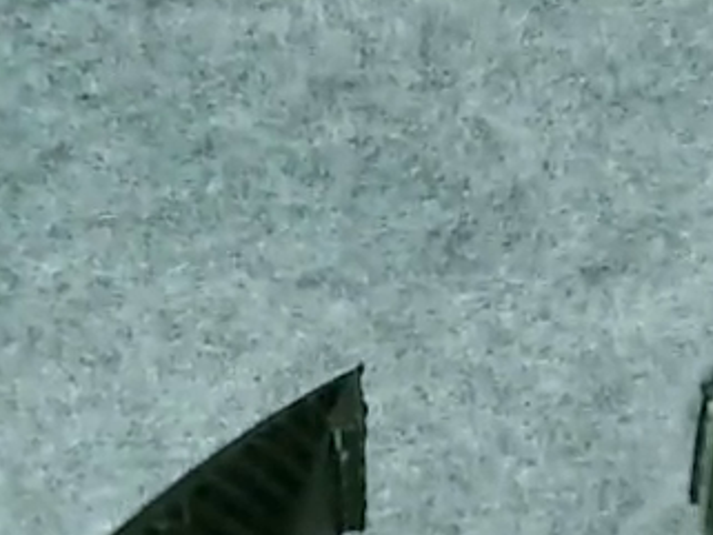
From the camera's point of view, is the point at (336, 354) or the point at (318, 438) farther away?
Answer: the point at (336, 354)
How far back from the lens is the point at (591, 345)? Use mm. A rough figure will do.
Answer: 157 mm
distance the point at (591, 345) and the point at (336, 354)
Use mm. A rough figure will do.
Answer: 41 mm
How far back from the lens is the point at (216, 300)? Use mm. A rough figure will do.
Answer: 162 mm
What's the depth of the point at (105, 187) in this frame? Use mm. A rough figure will do.
Answer: 159 mm
Could you tell me how far apart the point at (85, 518) and the point at (216, 300) really are? Use mm. A rough figure will do.
Answer: 45 mm
What's the distance from my viewpoint to the point at (85, 518)? Use mm. A rough figure will do.
Answer: 173 mm
